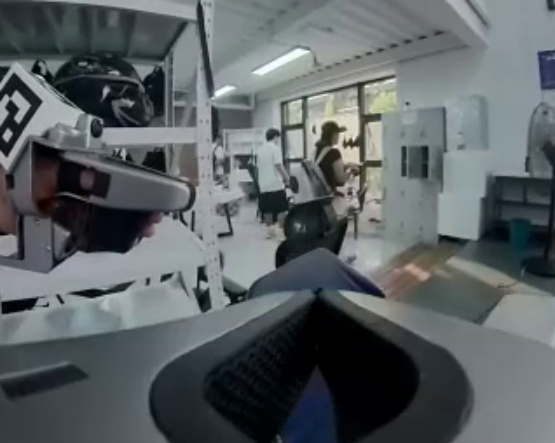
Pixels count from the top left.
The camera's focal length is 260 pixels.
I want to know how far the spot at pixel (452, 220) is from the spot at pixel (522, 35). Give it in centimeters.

244.7

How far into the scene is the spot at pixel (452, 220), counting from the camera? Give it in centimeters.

273.4

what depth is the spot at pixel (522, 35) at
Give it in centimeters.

177.8

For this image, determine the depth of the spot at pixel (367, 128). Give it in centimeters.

432.1

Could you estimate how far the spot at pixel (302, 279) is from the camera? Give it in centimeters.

65.1

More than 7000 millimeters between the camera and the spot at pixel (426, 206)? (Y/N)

N

